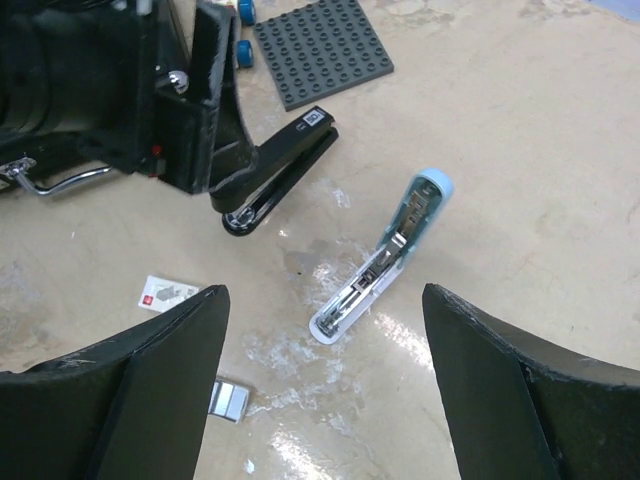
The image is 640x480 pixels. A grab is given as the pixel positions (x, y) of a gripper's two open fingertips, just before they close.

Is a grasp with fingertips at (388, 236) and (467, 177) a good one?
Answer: Yes

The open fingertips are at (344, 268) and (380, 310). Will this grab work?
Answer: Yes

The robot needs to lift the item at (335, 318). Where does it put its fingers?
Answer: [[352, 259], [391, 295]]

